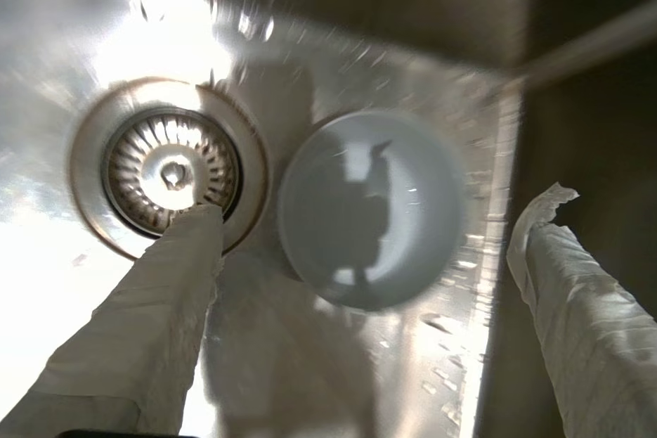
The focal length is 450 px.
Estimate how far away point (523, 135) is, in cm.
34.1
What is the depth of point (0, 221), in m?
0.275
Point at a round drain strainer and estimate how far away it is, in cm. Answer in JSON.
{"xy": [172, 167], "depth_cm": 29.4}
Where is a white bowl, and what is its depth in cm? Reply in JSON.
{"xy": [372, 206], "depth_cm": 33.1}
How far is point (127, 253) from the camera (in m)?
0.290
